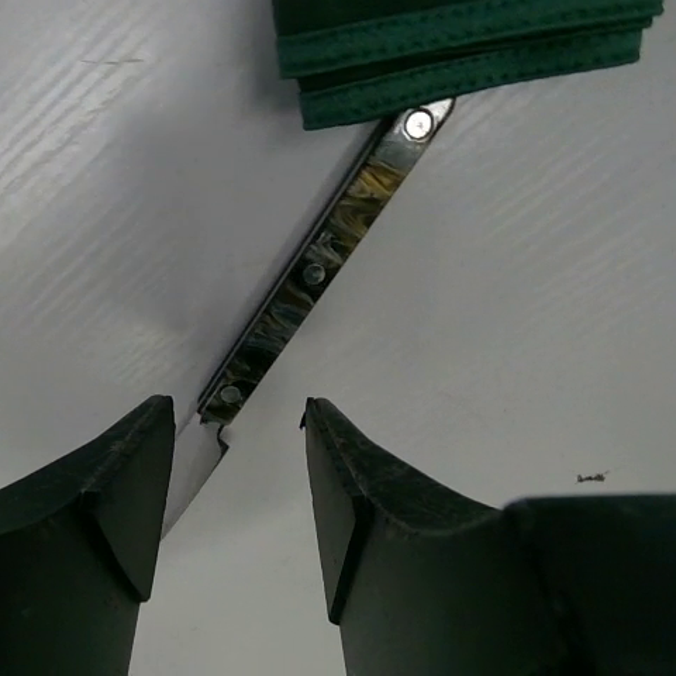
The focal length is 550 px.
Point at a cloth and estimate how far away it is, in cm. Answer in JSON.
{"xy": [366, 59], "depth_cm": 11.2}
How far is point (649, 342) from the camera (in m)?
0.184
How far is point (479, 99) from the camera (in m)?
0.141
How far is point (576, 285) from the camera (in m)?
0.171
